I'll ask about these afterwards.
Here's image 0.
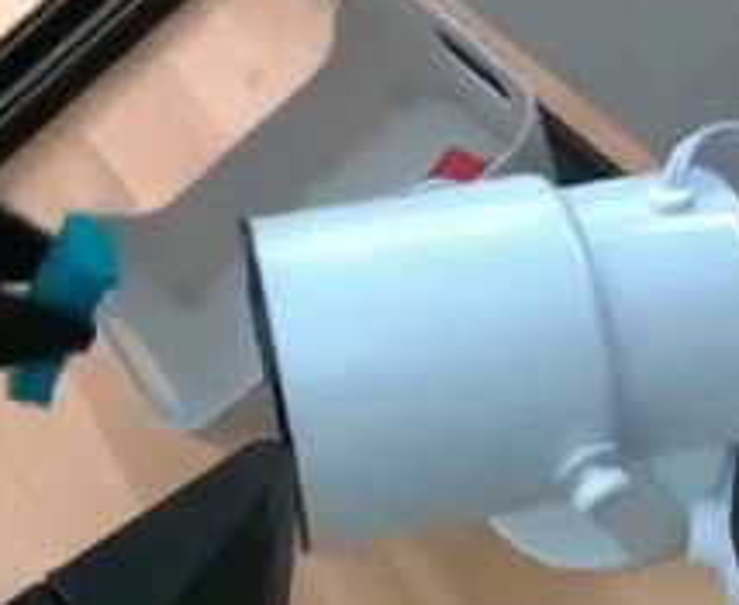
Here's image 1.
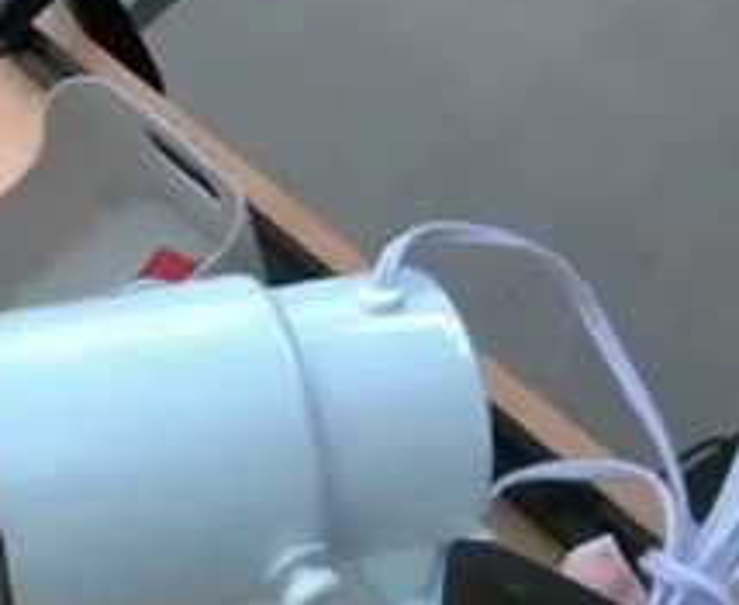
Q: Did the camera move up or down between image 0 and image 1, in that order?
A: up
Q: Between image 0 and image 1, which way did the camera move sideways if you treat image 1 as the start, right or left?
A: left
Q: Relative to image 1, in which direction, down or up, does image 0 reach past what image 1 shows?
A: down
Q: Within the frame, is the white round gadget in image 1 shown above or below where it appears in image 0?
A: below
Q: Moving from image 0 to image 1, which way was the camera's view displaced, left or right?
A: right
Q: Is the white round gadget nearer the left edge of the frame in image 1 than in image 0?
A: yes
